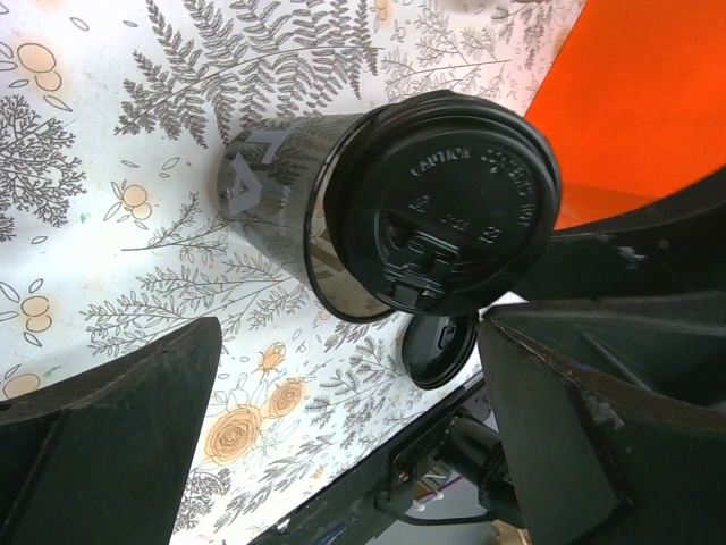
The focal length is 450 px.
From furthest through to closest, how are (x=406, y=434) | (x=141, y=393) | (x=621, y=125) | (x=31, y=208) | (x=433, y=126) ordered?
(x=406, y=434) > (x=621, y=125) > (x=31, y=208) > (x=433, y=126) > (x=141, y=393)

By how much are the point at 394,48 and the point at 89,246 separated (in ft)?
0.681

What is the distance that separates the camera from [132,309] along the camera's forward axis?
21.2cm

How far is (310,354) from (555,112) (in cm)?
30.5

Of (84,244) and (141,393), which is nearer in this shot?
(141,393)

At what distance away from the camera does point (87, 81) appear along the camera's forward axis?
17.1 centimetres

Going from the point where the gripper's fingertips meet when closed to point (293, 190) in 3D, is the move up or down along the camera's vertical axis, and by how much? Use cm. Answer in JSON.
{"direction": "up", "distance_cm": 4.9}

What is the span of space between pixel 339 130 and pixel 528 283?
0.111 meters

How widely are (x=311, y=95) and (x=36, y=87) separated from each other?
0.421 ft

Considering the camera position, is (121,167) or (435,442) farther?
(435,442)

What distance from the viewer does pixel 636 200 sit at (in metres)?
0.335

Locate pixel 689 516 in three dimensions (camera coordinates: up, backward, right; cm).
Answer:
(-3.3, -6.1, 4.6)

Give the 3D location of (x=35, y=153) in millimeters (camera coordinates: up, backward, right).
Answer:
(47, -167, -121)

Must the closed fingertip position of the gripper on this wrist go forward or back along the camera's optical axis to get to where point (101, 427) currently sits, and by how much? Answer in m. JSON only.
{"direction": "back", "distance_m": 0.068}

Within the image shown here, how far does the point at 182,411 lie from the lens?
11.8 centimetres

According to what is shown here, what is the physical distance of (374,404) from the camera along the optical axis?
392 mm

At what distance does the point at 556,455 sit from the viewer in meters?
0.095

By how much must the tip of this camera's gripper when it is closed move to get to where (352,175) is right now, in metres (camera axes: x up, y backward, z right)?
(0.051, 0.004, 0.001)

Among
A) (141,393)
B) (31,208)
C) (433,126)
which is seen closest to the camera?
(141,393)

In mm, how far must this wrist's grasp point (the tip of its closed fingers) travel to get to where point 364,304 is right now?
40

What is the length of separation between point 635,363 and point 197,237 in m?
0.200

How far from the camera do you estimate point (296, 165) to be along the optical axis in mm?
161

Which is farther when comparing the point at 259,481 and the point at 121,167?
the point at 259,481

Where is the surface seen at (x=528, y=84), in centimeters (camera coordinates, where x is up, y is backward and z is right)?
(17.4, -40.0, 15.8)

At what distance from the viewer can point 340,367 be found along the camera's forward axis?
341mm

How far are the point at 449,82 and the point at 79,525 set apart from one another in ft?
1.079

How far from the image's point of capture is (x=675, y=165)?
32.3cm
